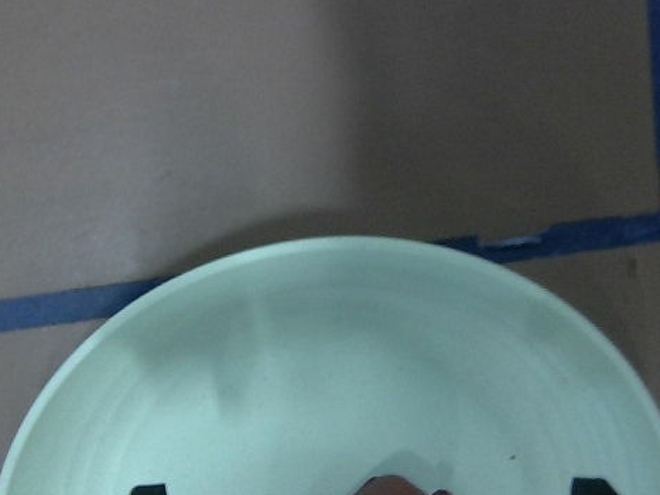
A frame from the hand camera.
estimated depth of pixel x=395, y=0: 19.3 cm.
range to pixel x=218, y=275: 18.5 cm.
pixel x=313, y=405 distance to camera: 21.4 cm.
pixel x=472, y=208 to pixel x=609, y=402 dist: 7.1 cm.
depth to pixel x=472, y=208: 20.9 cm.
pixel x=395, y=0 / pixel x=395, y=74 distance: 2.1 cm.
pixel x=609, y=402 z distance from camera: 19.7 cm.
